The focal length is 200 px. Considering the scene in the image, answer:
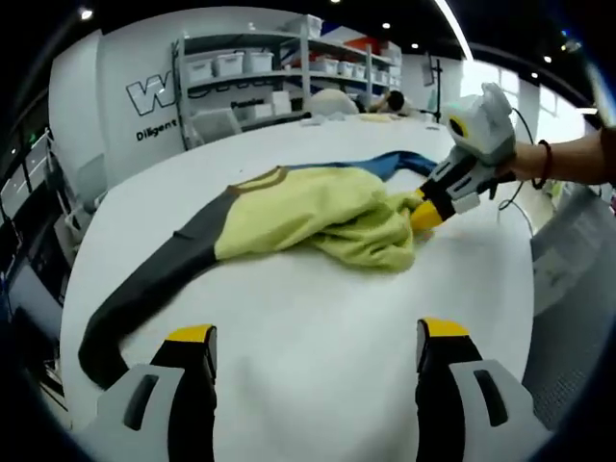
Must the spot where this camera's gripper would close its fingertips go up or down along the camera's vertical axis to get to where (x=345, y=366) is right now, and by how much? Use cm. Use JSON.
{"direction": "down", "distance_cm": 4.9}

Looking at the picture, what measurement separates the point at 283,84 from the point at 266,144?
8.760 feet

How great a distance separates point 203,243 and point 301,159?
0.338 meters

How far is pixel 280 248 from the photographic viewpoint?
0.738 ft

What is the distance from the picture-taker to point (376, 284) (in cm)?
18.4

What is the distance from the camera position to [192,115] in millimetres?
1629

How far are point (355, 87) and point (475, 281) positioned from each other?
4.060 metres

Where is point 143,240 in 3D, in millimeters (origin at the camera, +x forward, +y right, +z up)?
(257, -283, -16)

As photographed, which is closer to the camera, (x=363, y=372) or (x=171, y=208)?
(x=363, y=372)

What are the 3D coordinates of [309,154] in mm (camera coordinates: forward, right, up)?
(521, -8, 203)

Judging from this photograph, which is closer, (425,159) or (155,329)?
(155,329)

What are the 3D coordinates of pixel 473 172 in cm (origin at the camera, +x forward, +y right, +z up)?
(17.4, 18.4, 6.6)

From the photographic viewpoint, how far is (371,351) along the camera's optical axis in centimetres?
13.3

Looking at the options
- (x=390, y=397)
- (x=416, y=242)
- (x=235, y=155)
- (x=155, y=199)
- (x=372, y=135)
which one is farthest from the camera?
(x=372, y=135)

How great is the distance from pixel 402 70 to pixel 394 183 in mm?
5867

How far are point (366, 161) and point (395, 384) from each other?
0.447 m

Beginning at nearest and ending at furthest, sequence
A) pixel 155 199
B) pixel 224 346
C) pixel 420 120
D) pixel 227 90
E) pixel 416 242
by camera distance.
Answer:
1. pixel 224 346
2. pixel 416 242
3. pixel 155 199
4. pixel 420 120
5. pixel 227 90

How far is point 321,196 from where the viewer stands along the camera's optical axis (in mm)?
235

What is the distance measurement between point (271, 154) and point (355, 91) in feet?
12.151

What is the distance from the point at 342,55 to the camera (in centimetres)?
253.4

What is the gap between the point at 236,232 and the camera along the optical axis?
0.246m

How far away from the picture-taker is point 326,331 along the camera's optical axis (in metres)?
0.151

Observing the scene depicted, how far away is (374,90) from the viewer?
323.1 cm

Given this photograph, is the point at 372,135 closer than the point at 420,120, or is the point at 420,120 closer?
the point at 372,135

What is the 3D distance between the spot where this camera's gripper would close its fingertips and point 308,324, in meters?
0.042

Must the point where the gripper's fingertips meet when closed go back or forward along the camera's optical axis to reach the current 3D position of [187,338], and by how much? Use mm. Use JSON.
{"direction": "back", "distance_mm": 47}

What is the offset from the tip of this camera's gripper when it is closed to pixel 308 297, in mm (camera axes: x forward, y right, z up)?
(53, -1, -10)
